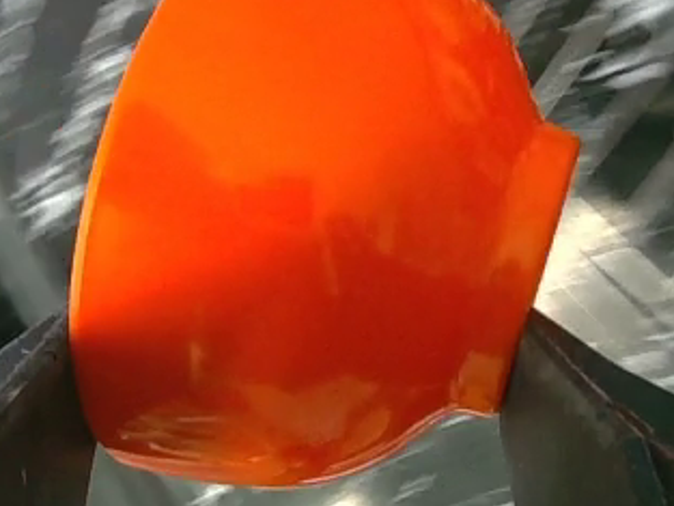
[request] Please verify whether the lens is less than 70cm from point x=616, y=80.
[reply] yes
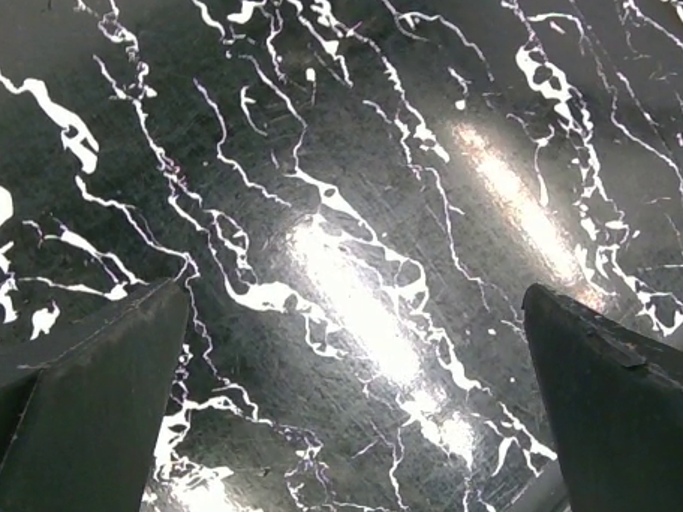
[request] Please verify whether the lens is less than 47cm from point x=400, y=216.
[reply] yes
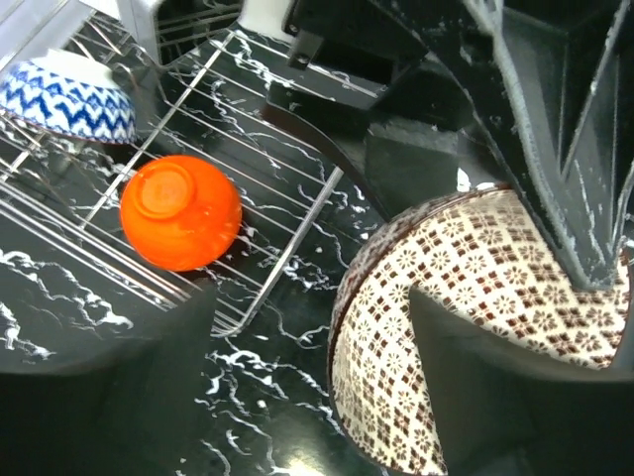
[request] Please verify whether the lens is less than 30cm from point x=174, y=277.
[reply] no
